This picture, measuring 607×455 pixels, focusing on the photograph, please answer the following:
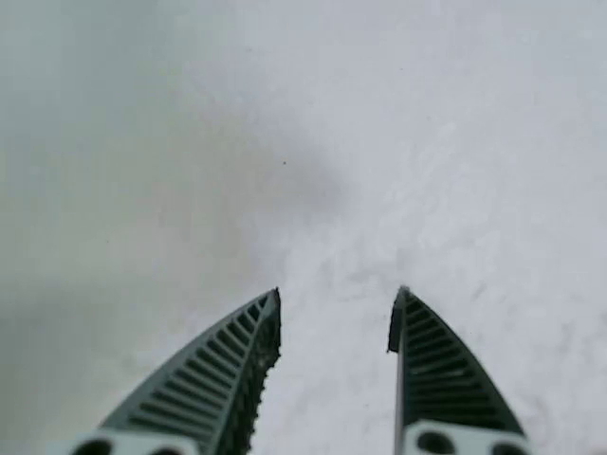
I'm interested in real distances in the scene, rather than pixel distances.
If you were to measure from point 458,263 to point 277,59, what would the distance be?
0.103 m

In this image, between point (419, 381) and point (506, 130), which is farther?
point (506, 130)

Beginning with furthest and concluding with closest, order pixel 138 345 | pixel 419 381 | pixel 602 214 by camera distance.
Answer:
pixel 602 214, pixel 138 345, pixel 419 381

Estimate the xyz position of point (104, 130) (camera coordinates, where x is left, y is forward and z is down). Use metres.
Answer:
(0.065, 0.149, -0.032)

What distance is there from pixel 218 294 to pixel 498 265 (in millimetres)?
109

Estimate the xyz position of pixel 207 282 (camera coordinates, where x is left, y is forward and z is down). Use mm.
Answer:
(31, 154, 21)

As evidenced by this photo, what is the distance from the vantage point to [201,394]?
0.088m

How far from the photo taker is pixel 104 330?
149 millimetres

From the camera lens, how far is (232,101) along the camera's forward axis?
155mm

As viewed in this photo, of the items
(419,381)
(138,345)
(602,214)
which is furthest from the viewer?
(602,214)

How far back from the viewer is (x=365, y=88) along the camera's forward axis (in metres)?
0.162

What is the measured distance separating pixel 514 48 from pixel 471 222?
0.229ft

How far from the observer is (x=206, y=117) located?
0.154 meters

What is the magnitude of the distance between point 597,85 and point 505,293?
0.305ft

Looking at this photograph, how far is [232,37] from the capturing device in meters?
0.155

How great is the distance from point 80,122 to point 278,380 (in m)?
0.113

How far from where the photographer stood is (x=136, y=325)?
15.0cm

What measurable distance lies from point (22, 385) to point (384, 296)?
5.09 inches

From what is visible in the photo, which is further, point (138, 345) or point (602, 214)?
point (602, 214)

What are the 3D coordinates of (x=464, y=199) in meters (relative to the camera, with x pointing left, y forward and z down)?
(-0.067, 0.169, -0.009)

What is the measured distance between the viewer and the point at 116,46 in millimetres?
149

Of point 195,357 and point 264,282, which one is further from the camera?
point 264,282

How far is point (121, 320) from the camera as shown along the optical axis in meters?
0.150
